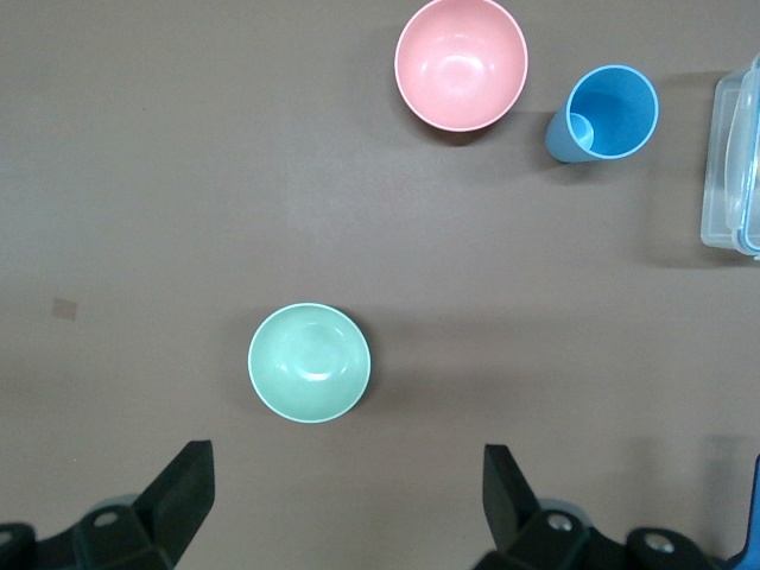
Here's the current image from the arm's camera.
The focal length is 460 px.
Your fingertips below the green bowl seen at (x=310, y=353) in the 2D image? Yes.
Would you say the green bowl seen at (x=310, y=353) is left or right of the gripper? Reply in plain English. Left for the green bowl.
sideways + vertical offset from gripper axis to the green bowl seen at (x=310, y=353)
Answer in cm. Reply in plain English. It's 7.3 cm left and 6.5 cm down.
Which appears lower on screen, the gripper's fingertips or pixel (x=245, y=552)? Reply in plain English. Pixel (x=245, y=552) is lower in the image.
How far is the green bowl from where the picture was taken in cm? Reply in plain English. The green bowl sits about 55.2 cm away.
